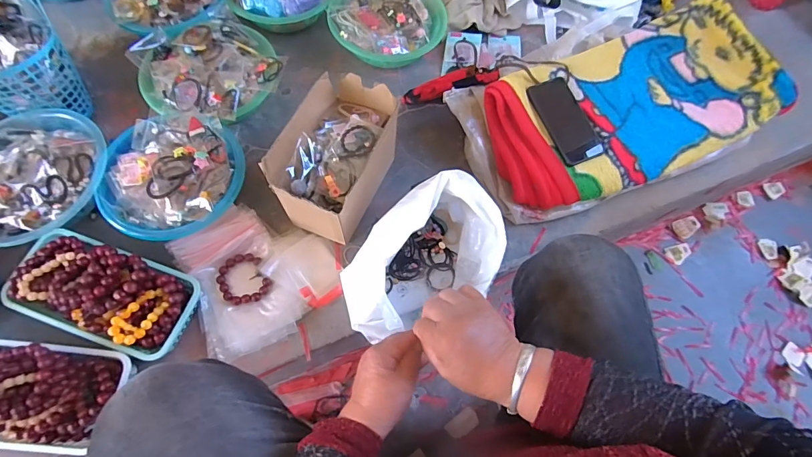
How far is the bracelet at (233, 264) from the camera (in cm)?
64.6
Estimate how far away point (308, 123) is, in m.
0.583
